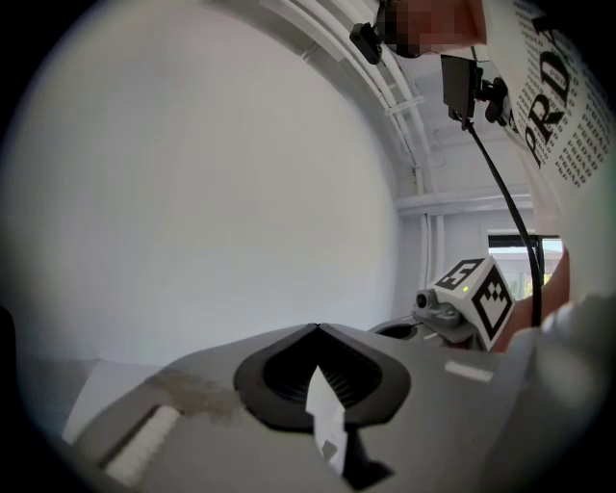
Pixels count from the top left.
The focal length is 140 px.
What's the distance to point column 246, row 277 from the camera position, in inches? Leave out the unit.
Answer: 17.7
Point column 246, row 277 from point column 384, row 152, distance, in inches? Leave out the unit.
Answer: 70.3
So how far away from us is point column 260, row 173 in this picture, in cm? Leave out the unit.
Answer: 46.9
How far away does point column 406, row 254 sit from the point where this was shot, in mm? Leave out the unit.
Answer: 1566
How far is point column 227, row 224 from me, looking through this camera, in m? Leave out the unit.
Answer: 0.407
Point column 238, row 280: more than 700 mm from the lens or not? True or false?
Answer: False
